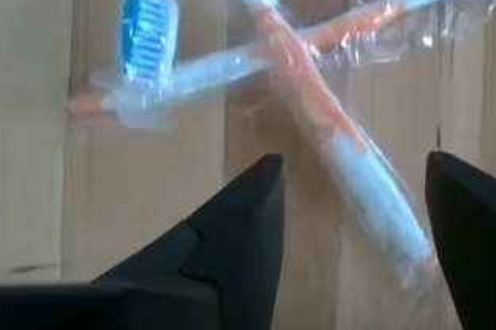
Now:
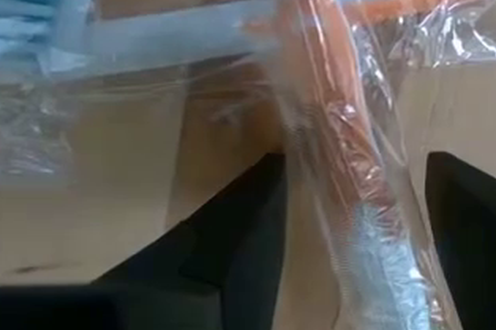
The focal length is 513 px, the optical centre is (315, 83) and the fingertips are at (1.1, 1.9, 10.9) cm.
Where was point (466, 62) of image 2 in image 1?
[380, 62]
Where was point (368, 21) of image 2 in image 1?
[319, 45]
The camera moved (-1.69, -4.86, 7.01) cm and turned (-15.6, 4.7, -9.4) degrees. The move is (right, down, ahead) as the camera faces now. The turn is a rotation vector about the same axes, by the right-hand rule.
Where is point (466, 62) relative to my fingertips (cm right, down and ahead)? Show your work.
Match in image 1: (380, 62)
Lens distortion: small
Without the rotation = (380, 62) rotated by (15.6, -4.7, 9.4) degrees = (354, -74)
Shift in y = -74 - 62 = -136 px
Pixels from centre = -74 - 83 = -157 px
Depth = (focal length * move down - pixels from centre * move ahead) / shift = (513 * (-4.86) - (-157) * 7.01) / (-136) = (-2493.18 - (-1100.57)) / (-136) = -1392.61 / (-136) = 10.2 cm
Right of the camera = (x - centre x) * depth / focal length = (466 - 315) * 10.2 / 513 = 3.0 cm
Down from the camera = (y - centre y) * depth / focal length = (62 - 83) * 10.2 / 513 = -0.4 cm
Offset = (right, down, depth) - fingertips = (3.0, -0.4, 10.2) - (1.1, 1.9, 10.9) = (1.9, -2.3, -0.7) cm
Is that point where the fingertips would close? no
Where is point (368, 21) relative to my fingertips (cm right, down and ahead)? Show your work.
Match in image 1: (319, 45)
Lens distortion: small
Without the rotation = (319, 45) rotated by (15.6, -4.7, 9.4) degrees = (294, -104)
Shift in y = -104 - 21 = -125 px
Pixels from centre = -104 - 83 = -187 px
Depth = (focal length * move down - pixels from centre * move ahead) / shift = (513 * (-4.86) - (-187) * 7.01) / (-125) = (-2493.18 - (-1310.87)) / (-125) = -1182.31 / (-125) = 9.5 cm
Right of the camera = (x - centre x) * depth / focal length = (368 - 315) * 9.5 / 513 = 1.0 cm
Down from the camera = (y - centre y) * depth / focal length = (21 - 83) * 9.5 / 513 = -1.1 cm
Offset = (right, down, depth) - fingertips = (1.0, -1.1, 9.5) - (1.1, 1.9, 10.9) = (-0.1, -3.0, -1.4) cm
Is that point where the fingertips would close? no
